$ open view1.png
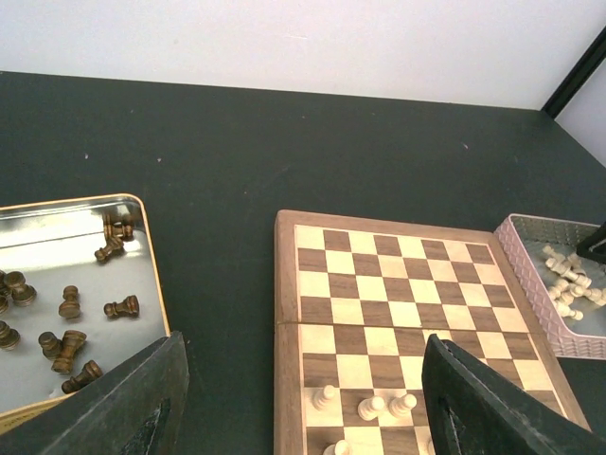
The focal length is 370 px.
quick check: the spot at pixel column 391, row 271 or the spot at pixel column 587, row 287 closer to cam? The spot at pixel column 391, row 271.
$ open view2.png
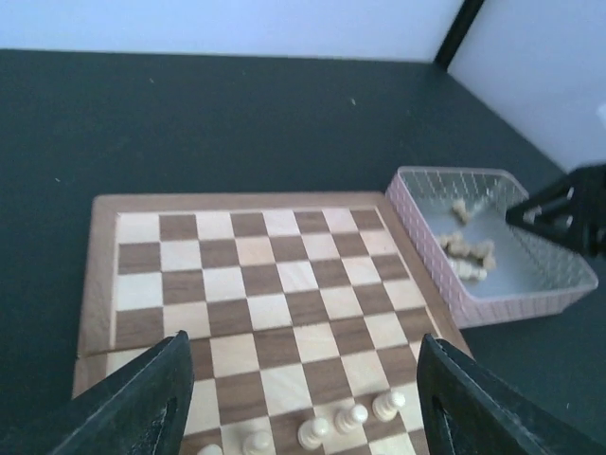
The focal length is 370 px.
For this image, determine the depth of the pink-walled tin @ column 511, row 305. 13.3in.
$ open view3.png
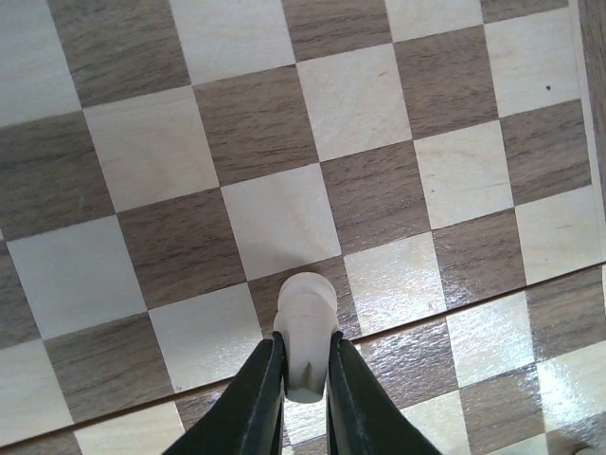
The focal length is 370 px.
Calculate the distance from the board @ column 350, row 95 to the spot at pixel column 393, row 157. 0.9in.
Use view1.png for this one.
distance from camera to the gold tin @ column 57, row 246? 14.4in.
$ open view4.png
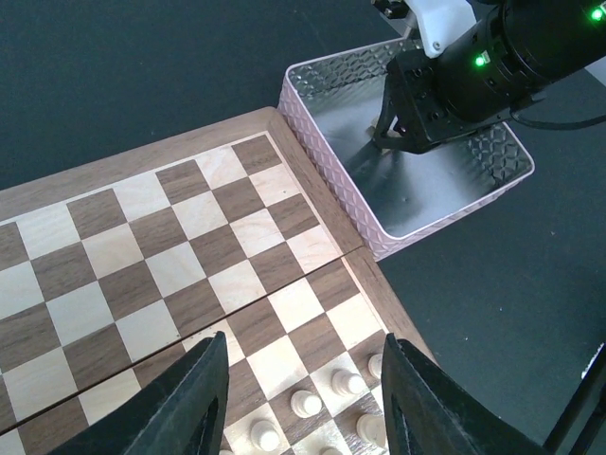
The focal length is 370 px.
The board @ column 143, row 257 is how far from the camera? 9.7in.
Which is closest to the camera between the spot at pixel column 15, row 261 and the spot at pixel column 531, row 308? The spot at pixel column 15, row 261.
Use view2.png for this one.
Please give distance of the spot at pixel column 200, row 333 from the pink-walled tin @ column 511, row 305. 10.8in.
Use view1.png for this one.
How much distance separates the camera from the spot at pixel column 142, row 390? 2.8in.
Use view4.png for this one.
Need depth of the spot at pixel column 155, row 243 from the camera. 9.9in.
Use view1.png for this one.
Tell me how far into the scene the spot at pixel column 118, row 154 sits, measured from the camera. 18.5in.
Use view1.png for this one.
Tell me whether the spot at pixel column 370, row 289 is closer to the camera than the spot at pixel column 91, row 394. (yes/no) No.
